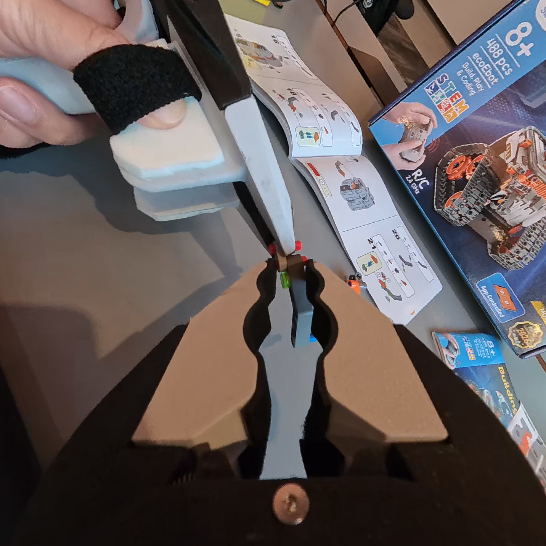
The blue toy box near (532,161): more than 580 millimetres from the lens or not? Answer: No
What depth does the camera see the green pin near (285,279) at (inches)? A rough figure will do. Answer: Its depth is about 6 inches.
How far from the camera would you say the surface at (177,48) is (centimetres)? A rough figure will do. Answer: 13 centimetres, roughly.
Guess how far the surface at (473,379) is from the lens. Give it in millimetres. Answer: The camera is 286 millimetres from the surface at (473,379).
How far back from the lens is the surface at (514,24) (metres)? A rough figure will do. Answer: About 0.29 metres.
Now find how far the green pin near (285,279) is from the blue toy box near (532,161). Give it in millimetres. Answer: It's about 314 millimetres.
